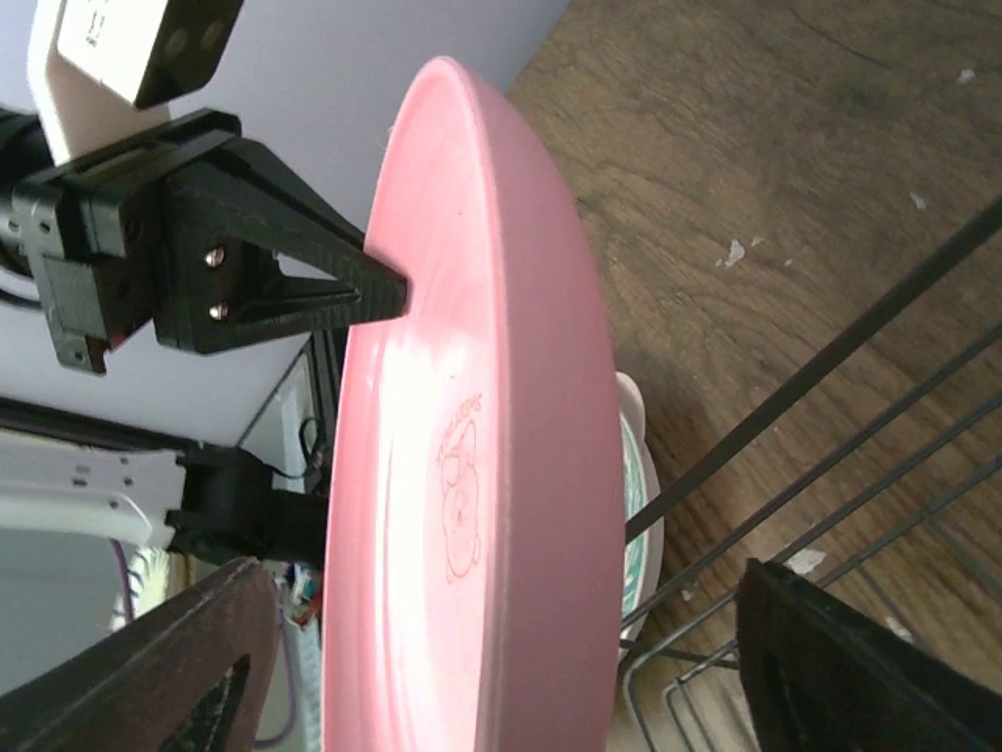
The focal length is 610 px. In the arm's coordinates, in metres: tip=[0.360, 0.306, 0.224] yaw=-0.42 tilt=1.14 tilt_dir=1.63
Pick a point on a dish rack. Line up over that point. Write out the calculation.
Dish rack: pixel (930, 531)
Spot straight below the gripper: (914, 662)
Gap right in the picture ≈ 0.019 m
Gap up in the picture ≈ 0.044 m
Picture right, in the arm's axes = (cos(yaw), sin(yaw)) = (cos(-0.42), sin(-0.42)) = (0.913, -0.408)
Picture up, in the arm's axes = (-sin(yaw), cos(yaw)) = (0.408, 0.913)
Move = gap right * picture right + gap up * picture up = 0.019 * (0.913, -0.408) + 0.044 * (0.408, 0.913) = (0.035, 0.032) m
Goal = tip + move = (0.360, 0.306) + (0.035, 0.032) = (0.395, 0.338) m
Length of the move = sqrt(0.035^2 + 0.032^2) = 0.047 m
Lined up before the move (within 0.02 m)? 0.047 >= 0.02, so no
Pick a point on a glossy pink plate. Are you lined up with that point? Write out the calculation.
Glossy pink plate: pixel (436, 403)
Spot straight below the gripper: (914, 662)
Gap right in the picture ≈ -0.067 m
Gap up in the picture ≈ 0.069 m
Picture right, in the arm's axes = (cos(yaw), sin(yaw)) = (cos(-0.42), sin(-0.42)) = (0.913, -0.408)
Picture up, in the arm's axes = (-sin(yaw), cos(yaw)) = (0.408, 0.913)
Move = gap right * picture right + gap up * picture up = -0.067 * (0.913, -0.408) + 0.069 * (0.408, 0.913) = (-0.033, 0.090) m
Goal = tip + move = (0.360, 0.306) + (-0.033, 0.090) = (0.327, 0.396) m
Length of the move = sqrt((-0.033)^2 + 0.090^2) = 0.096 m
Lined up (within 0.02 m)? 0.096 >= 0.02, so no
